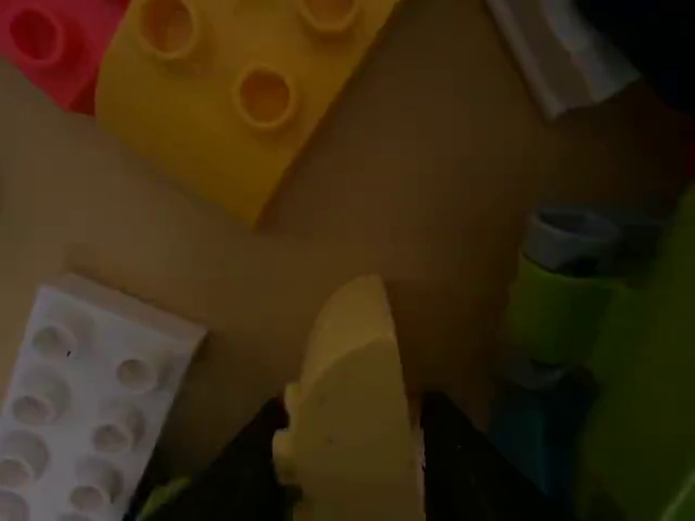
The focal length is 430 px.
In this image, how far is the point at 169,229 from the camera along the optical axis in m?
0.088

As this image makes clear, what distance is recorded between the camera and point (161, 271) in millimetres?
90

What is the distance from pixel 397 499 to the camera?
0.226 ft

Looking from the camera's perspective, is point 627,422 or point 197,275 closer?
point 627,422

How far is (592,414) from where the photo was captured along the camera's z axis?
2.83 inches

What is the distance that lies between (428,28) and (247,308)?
67mm

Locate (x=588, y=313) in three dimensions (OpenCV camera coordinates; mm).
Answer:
(38, 8, 69)

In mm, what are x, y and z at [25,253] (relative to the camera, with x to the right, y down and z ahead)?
(-70, -2, 89)

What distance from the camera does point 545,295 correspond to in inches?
2.77

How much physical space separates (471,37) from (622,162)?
0.040m

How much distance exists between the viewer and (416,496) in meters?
0.069

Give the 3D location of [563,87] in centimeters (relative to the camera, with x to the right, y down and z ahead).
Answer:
(3.7, -3.2, 7.5)

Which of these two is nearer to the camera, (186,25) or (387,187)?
(186,25)

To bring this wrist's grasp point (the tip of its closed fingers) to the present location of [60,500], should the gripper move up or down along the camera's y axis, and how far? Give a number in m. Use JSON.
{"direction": "down", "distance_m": 0.018}

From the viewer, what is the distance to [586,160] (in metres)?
0.086

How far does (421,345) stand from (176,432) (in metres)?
0.062

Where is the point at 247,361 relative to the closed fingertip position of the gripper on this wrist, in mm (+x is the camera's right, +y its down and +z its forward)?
(-25, -12, 1)

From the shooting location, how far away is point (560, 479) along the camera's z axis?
77mm

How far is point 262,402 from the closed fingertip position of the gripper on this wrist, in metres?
0.023

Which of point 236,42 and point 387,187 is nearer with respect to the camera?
point 236,42

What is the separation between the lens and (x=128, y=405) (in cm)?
8.8

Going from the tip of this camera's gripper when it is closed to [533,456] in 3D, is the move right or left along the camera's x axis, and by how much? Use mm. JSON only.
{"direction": "right", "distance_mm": 34}

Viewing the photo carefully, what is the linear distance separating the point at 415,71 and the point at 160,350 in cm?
7.5

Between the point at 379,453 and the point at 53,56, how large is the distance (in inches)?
3.23
